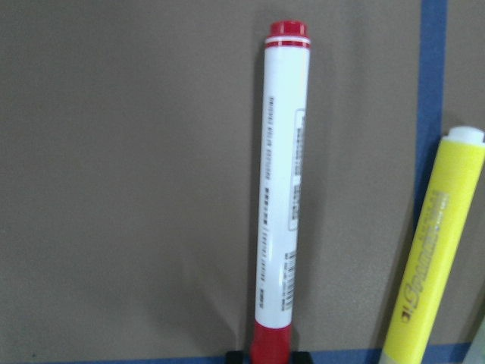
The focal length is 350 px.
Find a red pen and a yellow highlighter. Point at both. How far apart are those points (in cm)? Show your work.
Red pen: pixel (280, 189), depth ≈ 12.9 cm
Yellow highlighter: pixel (428, 258), depth ≈ 13.7 cm
Difference in the image plane ≈ 6.4 cm
Depth difference = 13.7 - 12.9 = 0.8 cm
Total distance = √(difference in the image plane² + depth difference²) = √(6.4² + 0.8²) = 6.4 cm
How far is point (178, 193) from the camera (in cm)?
14.3
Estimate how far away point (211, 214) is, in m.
0.14
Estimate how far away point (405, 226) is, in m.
0.15
